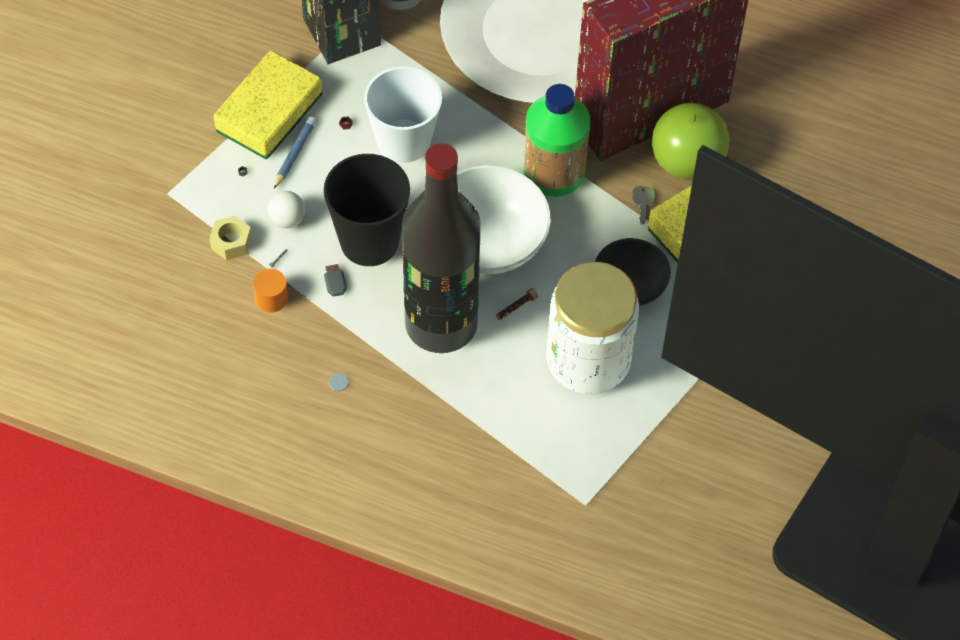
Would point (823,29) be more than 1.7 m from the camera in this shot? Yes or no?
Answer:
Yes
depth from camera for the nut near (228,228)
Give it in metres.
Answer:
Roughly 2.33 m.
Please report the distance between the lens and the cylinder near (270,290). Give it in metres.
Answer:
Roughly 2.27 m.
Is the bowl near (639,266) less than 5 m away from where the picture was taken? Yes or no?
Answer:
Yes
Estimate the camera's range to point (282,55). Give it in metres.
Answer:
It's about 2.46 m away.
Distance from camera: which is greater, point (835,349) or the pen near (295,150)?
Answer:
The pen near (295,150) is further.
